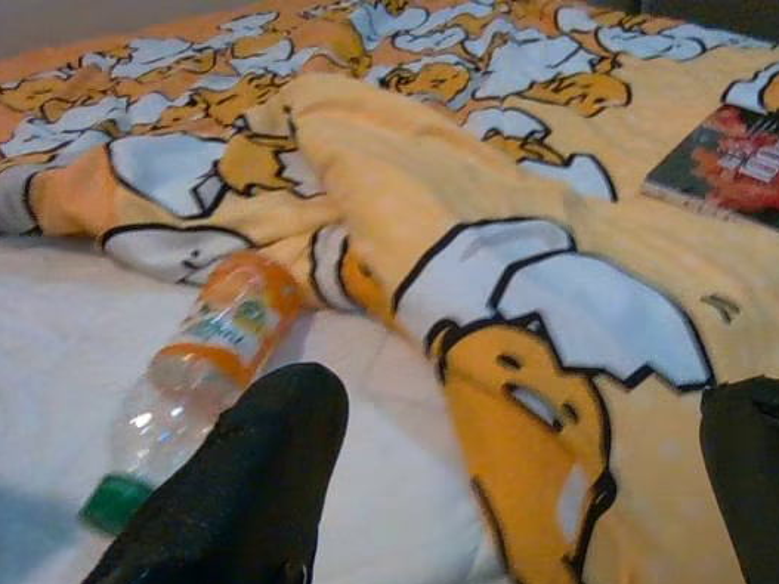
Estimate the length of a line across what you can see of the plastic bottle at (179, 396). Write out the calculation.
Real size ~ 17.4 cm
Edge pixels: (85, 522), (279, 266)
Size in the image = sqrt((279 - 85)**2 + (522 - 266)**2) = 321 px
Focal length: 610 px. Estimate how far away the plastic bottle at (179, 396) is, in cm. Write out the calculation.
Depth = focal length * real size / size in the image = 610 * 17.4 / 321 = 33.1 cm
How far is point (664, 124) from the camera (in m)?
0.536
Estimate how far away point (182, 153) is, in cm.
51.0
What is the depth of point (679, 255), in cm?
37.4
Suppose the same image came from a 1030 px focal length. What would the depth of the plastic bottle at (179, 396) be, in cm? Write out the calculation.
Depth = focal length * real size / size in the image = 1030 * 17.4 / 321 = 55.8 cm
